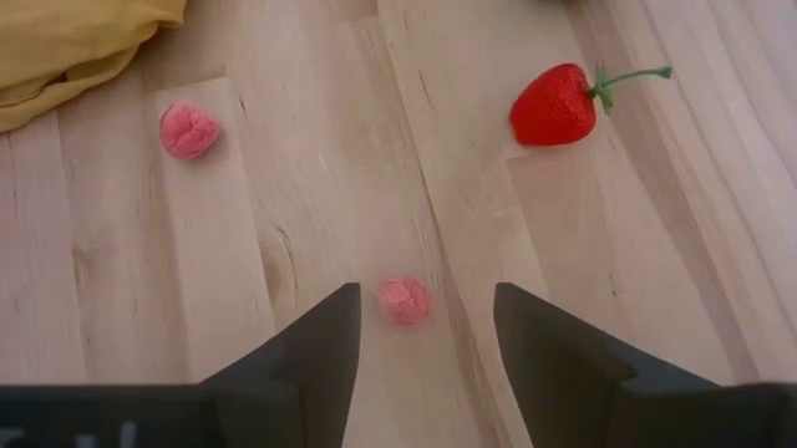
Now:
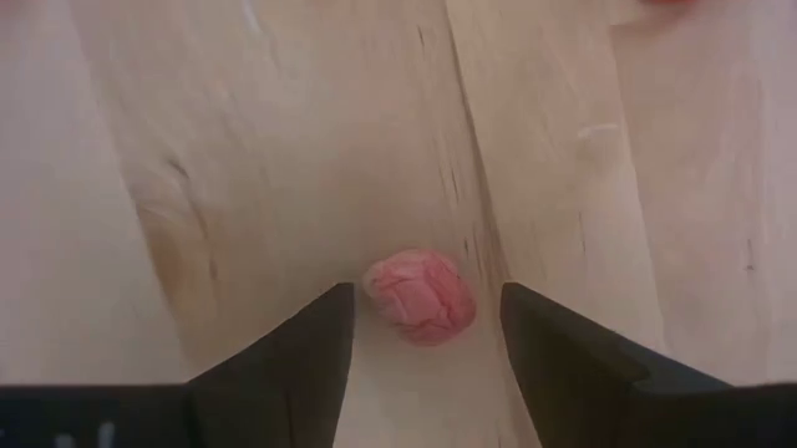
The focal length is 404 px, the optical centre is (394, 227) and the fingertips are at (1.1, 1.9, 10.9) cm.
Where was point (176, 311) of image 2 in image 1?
[274, 307]
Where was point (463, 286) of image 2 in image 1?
[427, 293]
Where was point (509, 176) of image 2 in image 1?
[455, 236]
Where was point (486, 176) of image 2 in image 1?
[441, 235]
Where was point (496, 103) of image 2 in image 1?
[445, 199]
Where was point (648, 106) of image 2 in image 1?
[534, 199]
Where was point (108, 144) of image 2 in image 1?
[251, 220]
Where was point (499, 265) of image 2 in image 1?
[451, 285]
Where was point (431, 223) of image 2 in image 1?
[411, 261]
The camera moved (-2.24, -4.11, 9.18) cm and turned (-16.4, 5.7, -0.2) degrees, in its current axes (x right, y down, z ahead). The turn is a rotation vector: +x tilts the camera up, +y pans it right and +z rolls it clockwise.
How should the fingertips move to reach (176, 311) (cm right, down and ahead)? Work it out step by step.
Match in image 1: (274, 307)
Lens distortion: small
Without the rotation = (274, 307) rotated by (16.4, -5.7, 0.2) degrees = (231, 190)
Parallax in y = 190 - 311 = -121 px
Pixels from centre = 190 - 227 = -37 px
Depth = (focal length × move down - pixels from centre × move ahead) / parallax = (404 × (-4.11) - (-37) × 9.18) / (-121) = (-1660.44 - (-339.66)) / (-121) = -1320.78 / (-121) = 10.9 cm
Right of the camera = (x - centre x) × depth / focal length = (176 - 394) × 10.9 / 404 = -5.9 cm
Down from the camera = (y - centre y) × depth / focal length = (311 - 227) × 10.9 / 404 = 2.3 cm
From the fingertips = (right, down, depth) - fingertips = (-5.9, 2.3, 10.9) - (1.1, 1.9, 10.9) = (-7.0, 0.4, 0.0) cm
Is that point where the fingertips would close? no
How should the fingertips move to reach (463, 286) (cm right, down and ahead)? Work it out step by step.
Match in image 1: (427, 293)
Lens distortion: small
Without the rotation = (427, 293) rotated by (16.4, -5.7, 0.2) degrees = (386, 176)
Parallax in y = 176 - 286 = -110 px
Pixels from centre = 176 - 227 = -51 px
Depth = (focal length × move down - pixels from centre × move ahead) / parallax = (404 × (-4.11) - (-51) × 9.18) / (-110) = (-1660.44 - (-468.18)) / (-110) = -1192.26 / (-110) = 10.8 cm
Right of the camera = (x - centre x) × depth / focal length = (463 - 394) × 10.8 / 404 = 1.8 cm
Down from the camera = (y - centre y) × depth / focal length = (286 - 227) × 10.8 / 404 = 1.6 cm
From the fingertips = (right, down, depth) - fingertips = (1.8, 1.6, 10.8) - (1.1, 1.9, 10.9) = (0.7, -0.3, -0.1) cm
Is that point where the fingertips would close? yes
